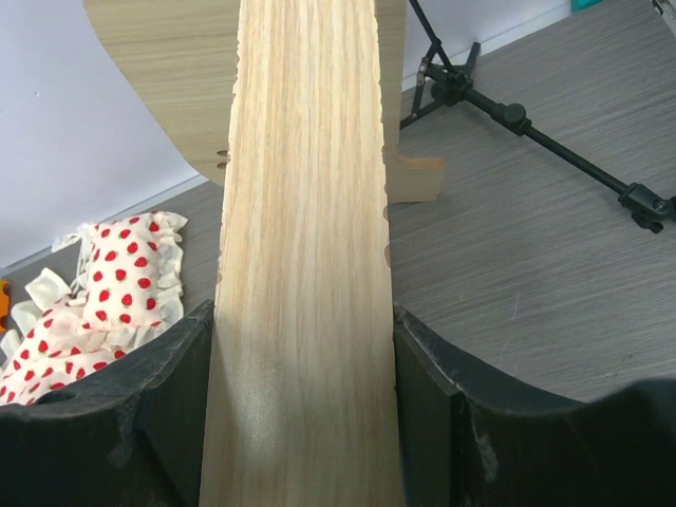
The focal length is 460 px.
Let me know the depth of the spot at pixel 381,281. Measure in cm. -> Measured from the camera, the spot at pixel 381,281 is 12.9 cm away.
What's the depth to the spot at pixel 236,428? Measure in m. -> From the lens, the spot at pixel 236,428 is about 0.114 m away.
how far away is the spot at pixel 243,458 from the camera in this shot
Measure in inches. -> The spot at pixel 243,458 appears at a camera distance of 4.4 in.
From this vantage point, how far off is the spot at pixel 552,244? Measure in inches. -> From where the picture was taken, the spot at pixel 552,244 is about 18.5 in away.
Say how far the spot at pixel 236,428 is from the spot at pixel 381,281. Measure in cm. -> The direct distance between the spot at pixel 236,428 and the spot at pixel 381,281 works out to 5.5 cm.
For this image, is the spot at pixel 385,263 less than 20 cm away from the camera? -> yes
